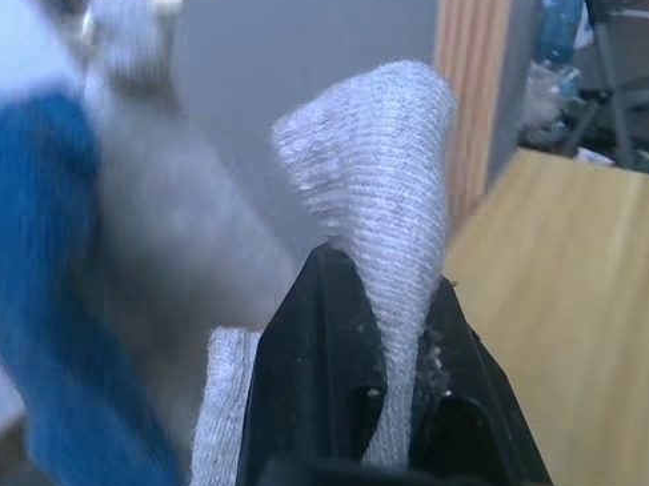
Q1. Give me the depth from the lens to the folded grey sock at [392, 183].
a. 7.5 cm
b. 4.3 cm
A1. a

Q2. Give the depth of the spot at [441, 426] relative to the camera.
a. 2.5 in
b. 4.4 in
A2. a

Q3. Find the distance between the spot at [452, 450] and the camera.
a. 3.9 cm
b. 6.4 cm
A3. b

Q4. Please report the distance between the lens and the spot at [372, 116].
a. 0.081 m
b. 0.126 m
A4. a

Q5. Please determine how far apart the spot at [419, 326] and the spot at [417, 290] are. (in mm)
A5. 5 mm

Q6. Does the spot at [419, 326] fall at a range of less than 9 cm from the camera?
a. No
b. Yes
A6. b

